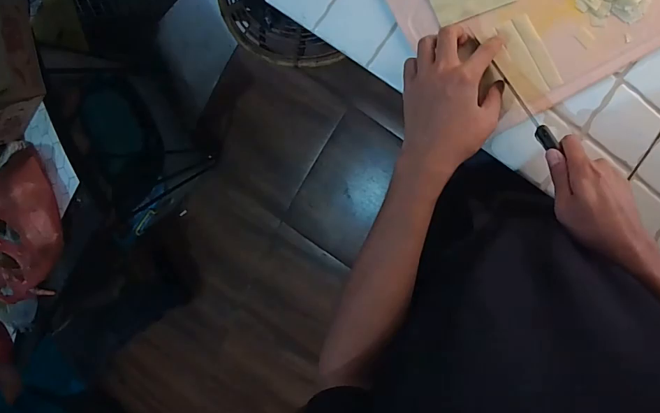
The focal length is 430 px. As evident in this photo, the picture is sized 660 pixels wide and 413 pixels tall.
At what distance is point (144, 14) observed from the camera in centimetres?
169.8

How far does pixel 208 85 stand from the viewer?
1605 mm

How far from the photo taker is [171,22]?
1.630 meters

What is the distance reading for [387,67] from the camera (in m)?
0.477

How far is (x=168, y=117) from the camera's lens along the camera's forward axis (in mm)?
1751

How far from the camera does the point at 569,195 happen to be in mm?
360

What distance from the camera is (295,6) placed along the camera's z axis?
0.492 m

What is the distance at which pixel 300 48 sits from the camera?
100.2 centimetres

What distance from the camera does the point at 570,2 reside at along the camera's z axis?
1.277ft
